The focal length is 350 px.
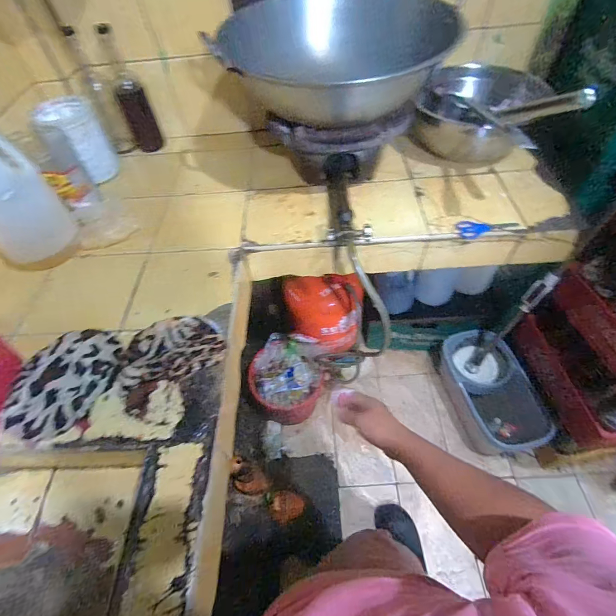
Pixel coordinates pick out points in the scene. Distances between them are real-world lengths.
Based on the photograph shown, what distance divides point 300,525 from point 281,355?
21.23 inches

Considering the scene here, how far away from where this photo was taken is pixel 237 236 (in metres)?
0.753

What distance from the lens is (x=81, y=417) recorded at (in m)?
0.511

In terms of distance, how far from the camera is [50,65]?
2.553 feet

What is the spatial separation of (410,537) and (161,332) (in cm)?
95.8

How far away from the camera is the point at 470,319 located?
48.63 inches

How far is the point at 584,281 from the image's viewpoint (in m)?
0.880

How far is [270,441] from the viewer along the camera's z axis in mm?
1247

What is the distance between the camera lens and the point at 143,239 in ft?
2.427

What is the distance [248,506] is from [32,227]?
37.48 inches

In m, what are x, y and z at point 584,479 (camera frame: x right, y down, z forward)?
(0.882, 0.548, 1.102)

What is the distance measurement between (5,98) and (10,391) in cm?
61.9

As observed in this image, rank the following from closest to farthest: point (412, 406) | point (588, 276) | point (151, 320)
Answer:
point (151, 320), point (588, 276), point (412, 406)

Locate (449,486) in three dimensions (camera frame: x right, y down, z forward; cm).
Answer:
(15.9, 20.0, 38.8)

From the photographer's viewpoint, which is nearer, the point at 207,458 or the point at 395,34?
the point at 207,458

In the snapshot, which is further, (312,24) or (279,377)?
(279,377)

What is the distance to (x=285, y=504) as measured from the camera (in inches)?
44.32

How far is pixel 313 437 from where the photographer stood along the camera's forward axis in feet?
4.128

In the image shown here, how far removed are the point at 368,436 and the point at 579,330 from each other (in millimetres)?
798

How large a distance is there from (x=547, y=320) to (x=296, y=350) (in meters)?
0.770

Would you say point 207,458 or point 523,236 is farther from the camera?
point 523,236

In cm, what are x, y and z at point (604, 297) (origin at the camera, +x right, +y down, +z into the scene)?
(72.4, -2.6, 84.4)

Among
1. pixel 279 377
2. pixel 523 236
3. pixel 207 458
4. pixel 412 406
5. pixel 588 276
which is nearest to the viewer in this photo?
pixel 207 458
